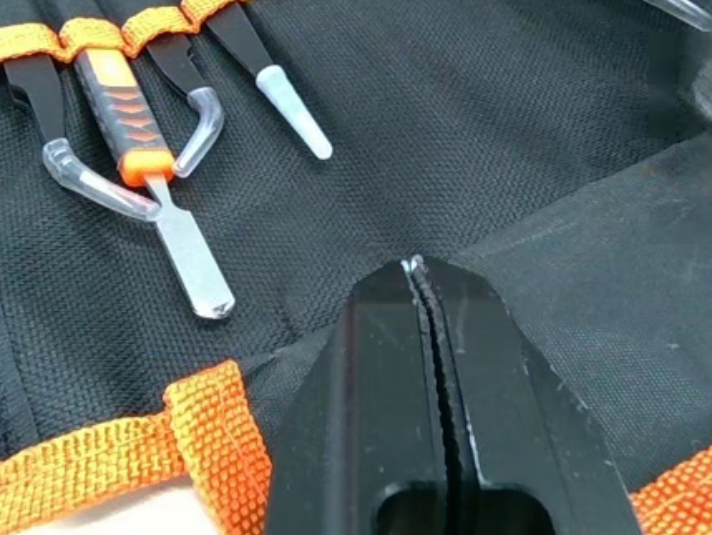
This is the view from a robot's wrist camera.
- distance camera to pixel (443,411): 7 centimetres
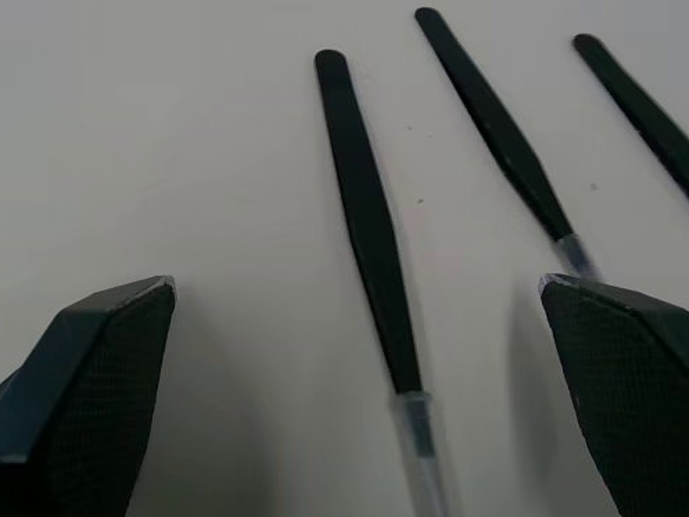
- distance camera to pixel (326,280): 11 centimetres
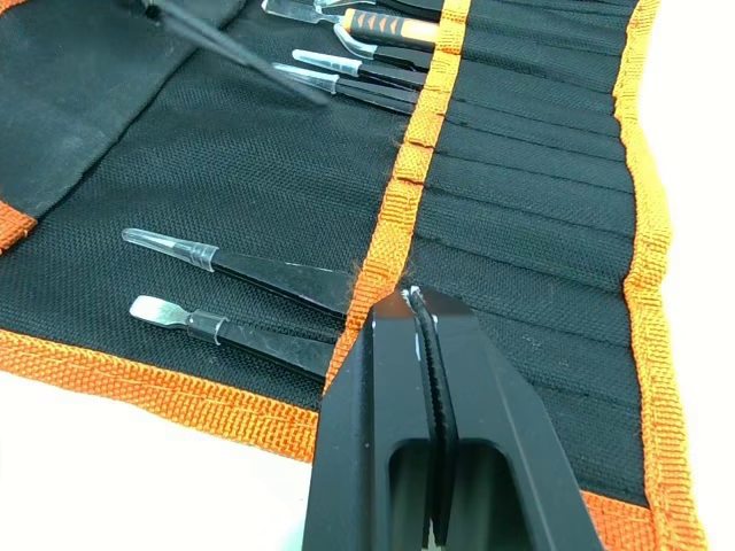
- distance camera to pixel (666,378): 10 centimetres
